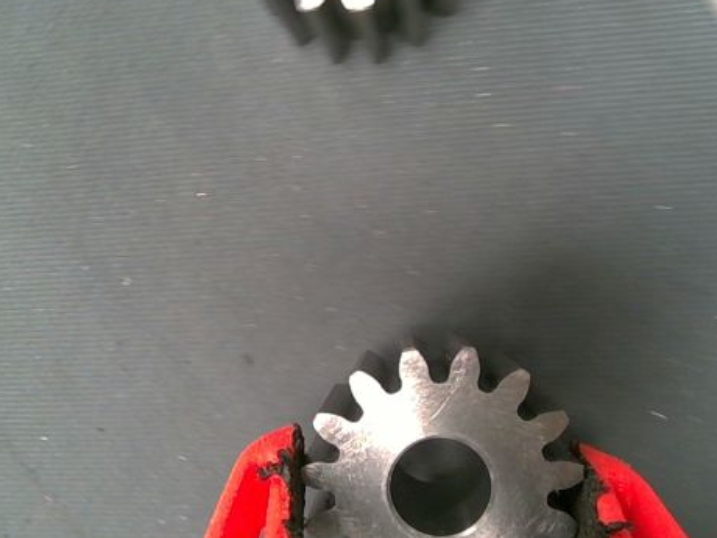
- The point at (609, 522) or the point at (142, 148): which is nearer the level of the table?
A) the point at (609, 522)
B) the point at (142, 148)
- B
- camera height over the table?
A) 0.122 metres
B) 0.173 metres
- A
